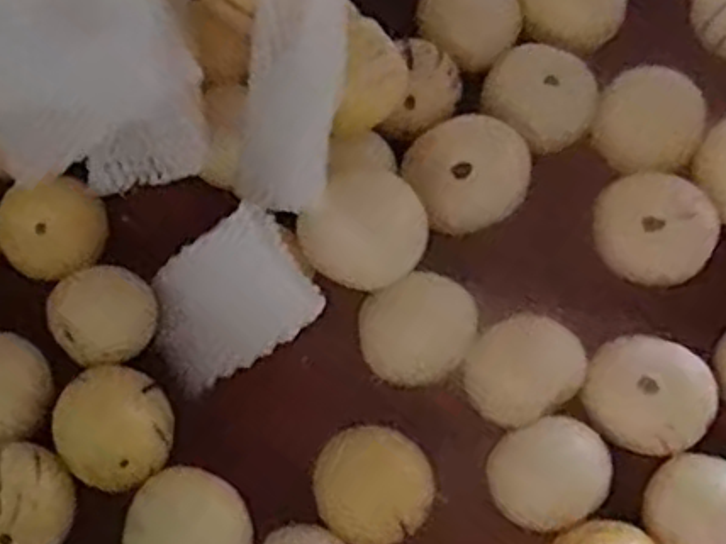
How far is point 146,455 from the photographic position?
453mm

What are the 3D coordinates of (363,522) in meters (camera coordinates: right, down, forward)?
(0.000, 0.115, 0.464)

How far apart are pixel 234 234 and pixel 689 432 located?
0.23 meters

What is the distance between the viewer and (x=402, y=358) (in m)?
0.48

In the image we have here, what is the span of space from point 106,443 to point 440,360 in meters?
0.16

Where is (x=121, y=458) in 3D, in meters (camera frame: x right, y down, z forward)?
(-0.109, 0.084, 0.444)

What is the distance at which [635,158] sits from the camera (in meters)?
0.54

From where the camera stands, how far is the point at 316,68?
1.470ft

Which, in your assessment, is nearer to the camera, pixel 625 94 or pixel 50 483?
pixel 50 483

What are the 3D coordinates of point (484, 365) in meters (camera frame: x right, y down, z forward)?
(0.057, 0.044, 0.485)

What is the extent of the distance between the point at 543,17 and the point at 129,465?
12.66 inches

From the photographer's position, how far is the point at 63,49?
442 millimetres

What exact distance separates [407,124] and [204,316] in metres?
0.15

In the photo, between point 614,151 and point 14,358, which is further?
point 614,151

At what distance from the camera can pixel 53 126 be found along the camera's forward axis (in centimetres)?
45.7

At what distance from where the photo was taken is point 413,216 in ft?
1.57

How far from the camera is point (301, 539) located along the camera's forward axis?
1.461ft

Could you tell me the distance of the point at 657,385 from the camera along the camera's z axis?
0.47 meters

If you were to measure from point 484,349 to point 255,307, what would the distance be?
0.370 ft
